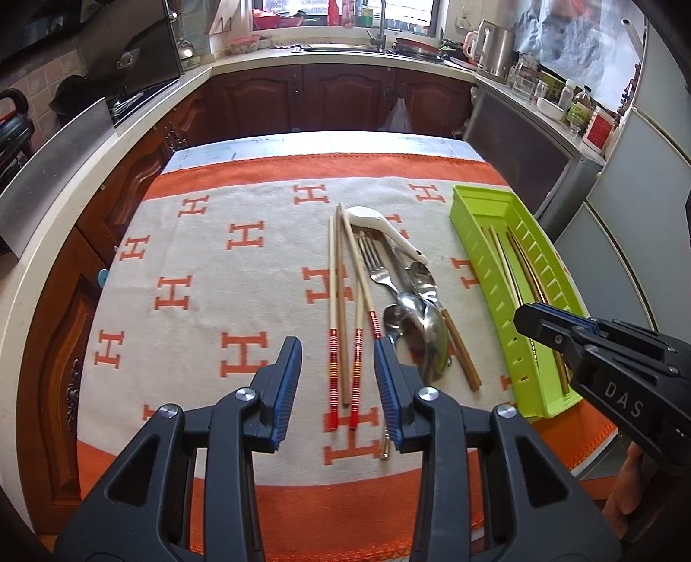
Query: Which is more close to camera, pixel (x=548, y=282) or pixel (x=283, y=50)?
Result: pixel (x=548, y=282)
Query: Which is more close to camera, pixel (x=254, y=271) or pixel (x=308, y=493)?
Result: pixel (x=308, y=493)
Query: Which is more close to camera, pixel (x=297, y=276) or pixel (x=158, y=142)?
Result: pixel (x=297, y=276)
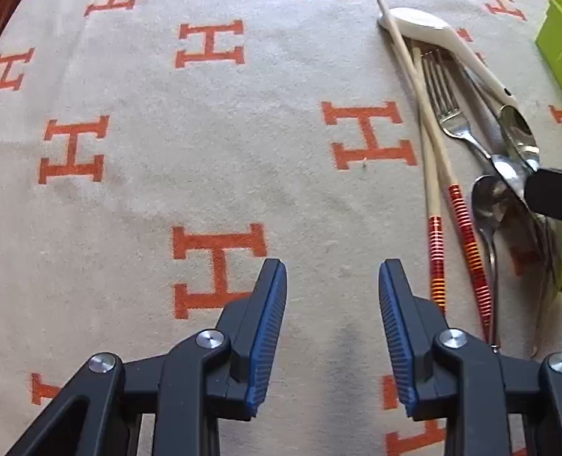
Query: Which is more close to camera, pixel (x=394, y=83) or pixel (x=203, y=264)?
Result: pixel (x=203, y=264)
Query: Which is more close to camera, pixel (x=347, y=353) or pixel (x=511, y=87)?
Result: pixel (x=347, y=353)
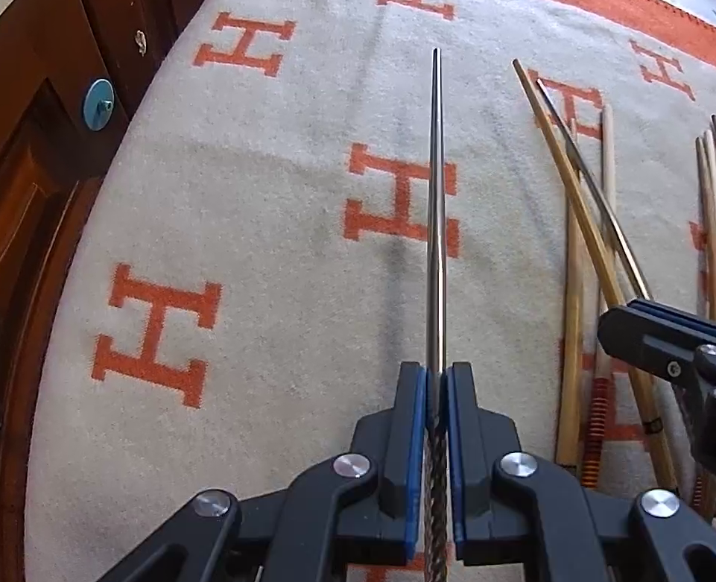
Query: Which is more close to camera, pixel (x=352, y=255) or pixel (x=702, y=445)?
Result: pixel (x=702, y=445)
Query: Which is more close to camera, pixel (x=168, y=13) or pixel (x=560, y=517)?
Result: pixel (x=560, y=517)
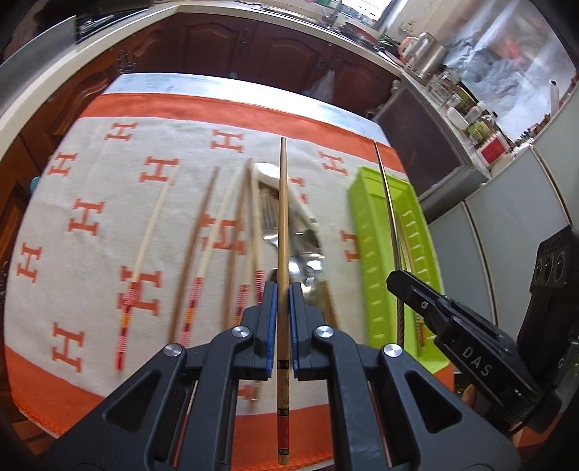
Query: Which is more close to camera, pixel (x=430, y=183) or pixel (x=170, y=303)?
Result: pixel (x=170, y=303)
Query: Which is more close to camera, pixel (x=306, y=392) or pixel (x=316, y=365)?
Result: pixel (x=316, y=365)
